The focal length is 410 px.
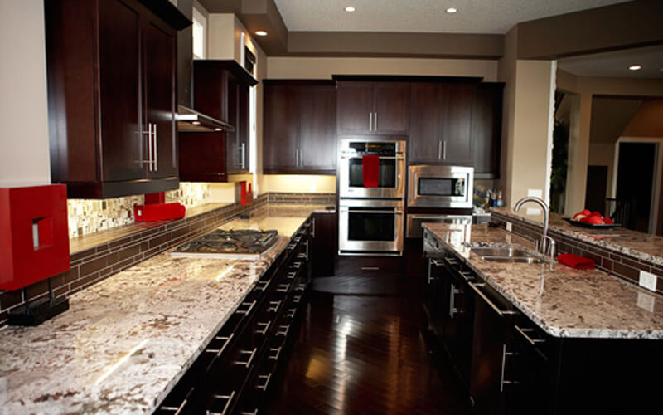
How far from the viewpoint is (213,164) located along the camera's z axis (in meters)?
3.08

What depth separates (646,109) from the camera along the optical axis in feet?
24.7

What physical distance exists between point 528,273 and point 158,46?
2.17 meters

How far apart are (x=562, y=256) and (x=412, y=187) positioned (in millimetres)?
2688

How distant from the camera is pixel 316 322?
3.81m

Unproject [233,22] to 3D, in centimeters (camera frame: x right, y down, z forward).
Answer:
(-90, -168, 379)

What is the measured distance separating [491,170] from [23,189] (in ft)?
16.3

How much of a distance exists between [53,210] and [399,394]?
218 cm

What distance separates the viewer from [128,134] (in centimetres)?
172

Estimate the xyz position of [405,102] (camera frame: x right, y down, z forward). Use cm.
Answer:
(90, -127, 503)

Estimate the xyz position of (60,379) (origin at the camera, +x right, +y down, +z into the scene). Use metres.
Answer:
(-0.68, 0.44, 1.05)

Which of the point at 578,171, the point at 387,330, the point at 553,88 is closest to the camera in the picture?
the point at 387,330

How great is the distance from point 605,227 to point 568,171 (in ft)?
15.6

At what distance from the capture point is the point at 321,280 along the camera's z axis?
5.06m

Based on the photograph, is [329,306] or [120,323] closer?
[120,323]

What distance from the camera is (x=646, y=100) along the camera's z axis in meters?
6.90

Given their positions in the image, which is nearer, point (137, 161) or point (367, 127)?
point (137, 161)

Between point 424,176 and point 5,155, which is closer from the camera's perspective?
point 5,155

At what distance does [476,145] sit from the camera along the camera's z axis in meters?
5.21

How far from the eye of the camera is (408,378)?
2844 mm

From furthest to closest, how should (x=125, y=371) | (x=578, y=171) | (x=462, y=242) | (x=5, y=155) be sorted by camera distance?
(x=578, y=171) → (x=462, y=242) → (x=5, y=155) → (x=125, y=371)

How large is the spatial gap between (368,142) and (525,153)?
1838mm

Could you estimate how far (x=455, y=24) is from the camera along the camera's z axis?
4.83 m
